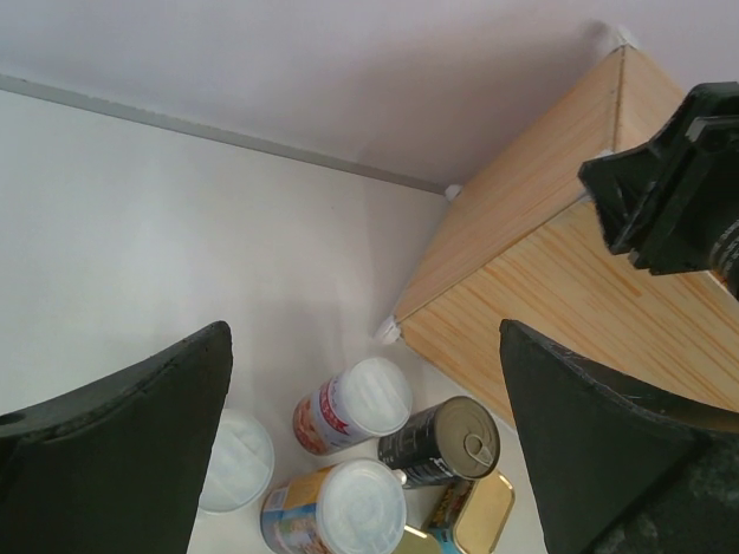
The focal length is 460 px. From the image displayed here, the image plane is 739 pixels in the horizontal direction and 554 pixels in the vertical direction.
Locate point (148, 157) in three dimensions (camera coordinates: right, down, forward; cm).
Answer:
(-25.2, -13.6, 52.2)

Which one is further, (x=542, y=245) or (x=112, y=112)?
(x=112, y=112)

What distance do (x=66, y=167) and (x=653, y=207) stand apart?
52.3 cm

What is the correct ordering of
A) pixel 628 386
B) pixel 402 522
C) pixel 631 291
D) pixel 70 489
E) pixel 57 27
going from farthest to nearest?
pixel 57 27 → pixel 631 291 → pixel 402 522 → pixel 628 386 → pixel 70 489

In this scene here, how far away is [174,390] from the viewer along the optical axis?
10.5 centimetres

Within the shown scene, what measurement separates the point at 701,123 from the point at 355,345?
1.329 ft

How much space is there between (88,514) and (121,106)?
581 millimetres

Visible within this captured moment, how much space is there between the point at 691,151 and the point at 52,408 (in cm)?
25.2

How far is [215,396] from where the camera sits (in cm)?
13.3

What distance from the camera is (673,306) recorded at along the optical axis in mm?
367

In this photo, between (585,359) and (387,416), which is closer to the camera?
(585,359)

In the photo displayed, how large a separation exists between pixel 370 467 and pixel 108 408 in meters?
0.281

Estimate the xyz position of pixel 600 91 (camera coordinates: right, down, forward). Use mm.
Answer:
(243, -196, 479)

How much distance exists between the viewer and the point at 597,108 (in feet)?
1.478

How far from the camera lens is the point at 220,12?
1.537ft

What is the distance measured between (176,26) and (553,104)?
491 mm

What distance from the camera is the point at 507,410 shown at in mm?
568

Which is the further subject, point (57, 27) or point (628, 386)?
point (57, 27)

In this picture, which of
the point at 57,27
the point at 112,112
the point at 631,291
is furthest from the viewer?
the point at 112,112

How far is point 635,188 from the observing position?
265mm

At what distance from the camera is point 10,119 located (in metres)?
0.466

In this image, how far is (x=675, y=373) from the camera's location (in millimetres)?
414

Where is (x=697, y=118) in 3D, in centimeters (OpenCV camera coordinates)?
(14.2, -6.9, 19.7)
